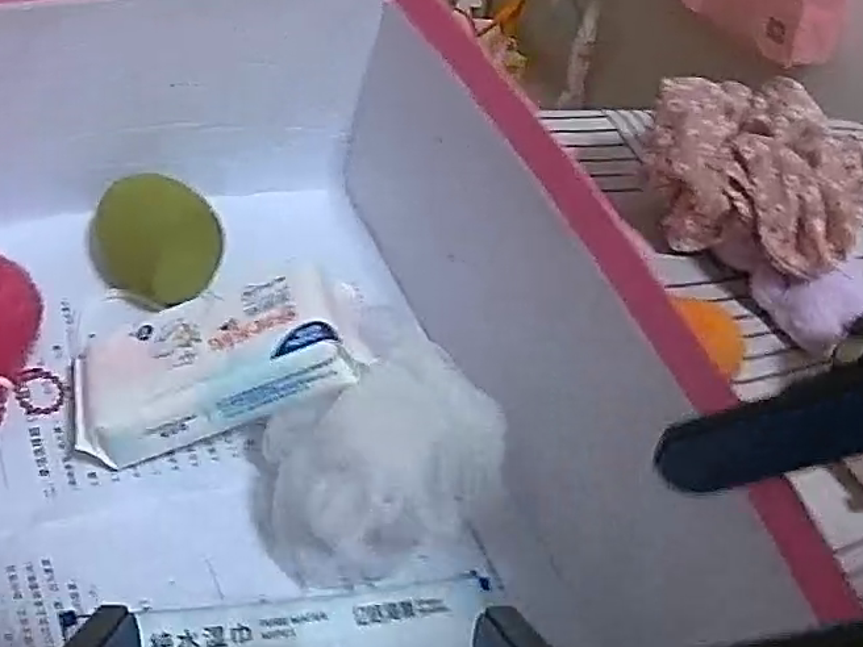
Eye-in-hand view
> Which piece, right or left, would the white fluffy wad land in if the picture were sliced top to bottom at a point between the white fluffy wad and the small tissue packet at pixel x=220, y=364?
right
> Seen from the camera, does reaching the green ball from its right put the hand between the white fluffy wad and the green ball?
yes
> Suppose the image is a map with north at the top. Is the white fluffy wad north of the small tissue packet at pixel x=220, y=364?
no
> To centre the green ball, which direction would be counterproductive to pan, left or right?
right
